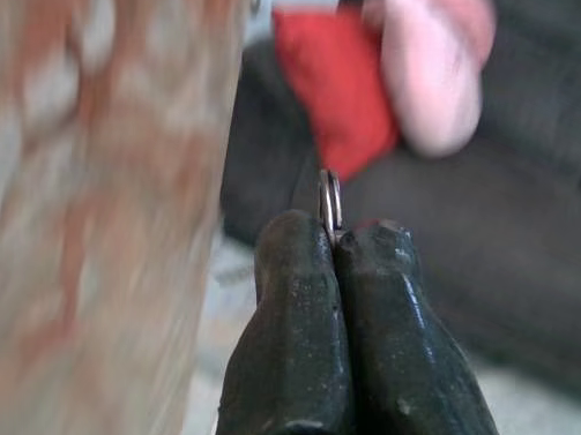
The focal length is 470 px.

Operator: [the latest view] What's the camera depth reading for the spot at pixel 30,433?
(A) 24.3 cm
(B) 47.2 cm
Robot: A
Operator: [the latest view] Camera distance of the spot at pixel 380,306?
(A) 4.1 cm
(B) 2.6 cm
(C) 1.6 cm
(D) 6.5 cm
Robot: D
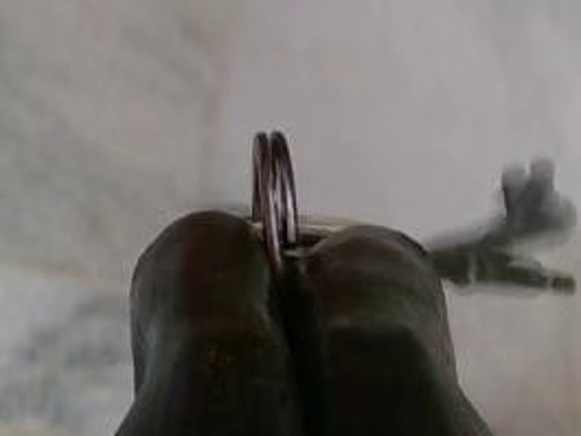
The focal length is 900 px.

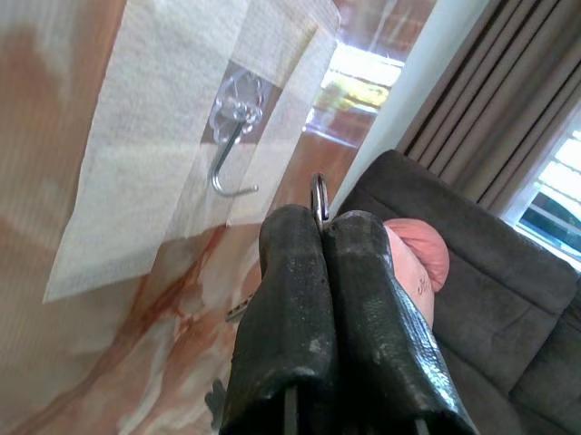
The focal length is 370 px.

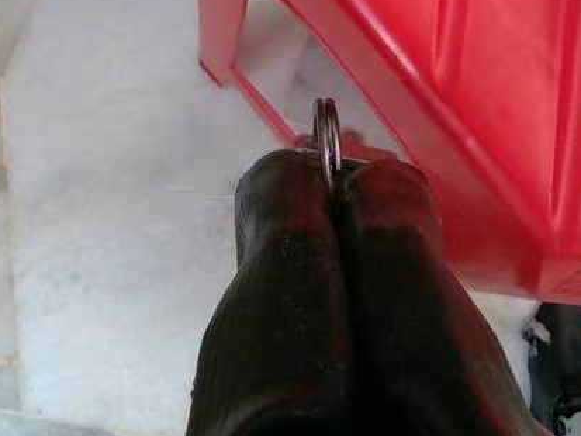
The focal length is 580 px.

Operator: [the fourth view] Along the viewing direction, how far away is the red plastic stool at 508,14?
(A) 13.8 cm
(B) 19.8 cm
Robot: B
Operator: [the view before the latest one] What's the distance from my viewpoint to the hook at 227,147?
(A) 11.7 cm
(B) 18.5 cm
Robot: A
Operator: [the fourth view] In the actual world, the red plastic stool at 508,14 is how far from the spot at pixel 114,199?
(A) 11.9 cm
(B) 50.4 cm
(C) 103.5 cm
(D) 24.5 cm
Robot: B
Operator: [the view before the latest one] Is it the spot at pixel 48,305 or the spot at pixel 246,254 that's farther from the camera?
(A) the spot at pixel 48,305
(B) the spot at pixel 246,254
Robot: B
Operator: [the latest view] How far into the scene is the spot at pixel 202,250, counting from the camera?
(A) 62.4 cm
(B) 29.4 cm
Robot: A
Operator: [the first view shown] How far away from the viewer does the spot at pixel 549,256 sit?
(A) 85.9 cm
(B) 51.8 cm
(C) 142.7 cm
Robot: A
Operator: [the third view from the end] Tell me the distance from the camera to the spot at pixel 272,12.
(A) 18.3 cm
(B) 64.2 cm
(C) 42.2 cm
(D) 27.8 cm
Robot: B
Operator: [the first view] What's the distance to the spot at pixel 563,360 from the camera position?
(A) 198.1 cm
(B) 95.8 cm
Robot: B
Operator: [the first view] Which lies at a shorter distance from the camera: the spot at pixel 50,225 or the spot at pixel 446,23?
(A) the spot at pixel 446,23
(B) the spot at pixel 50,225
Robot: B
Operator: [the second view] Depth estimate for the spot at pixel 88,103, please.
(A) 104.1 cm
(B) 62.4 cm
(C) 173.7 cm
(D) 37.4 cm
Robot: B
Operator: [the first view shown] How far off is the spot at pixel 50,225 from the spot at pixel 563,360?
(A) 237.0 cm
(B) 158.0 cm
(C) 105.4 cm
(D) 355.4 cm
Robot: C
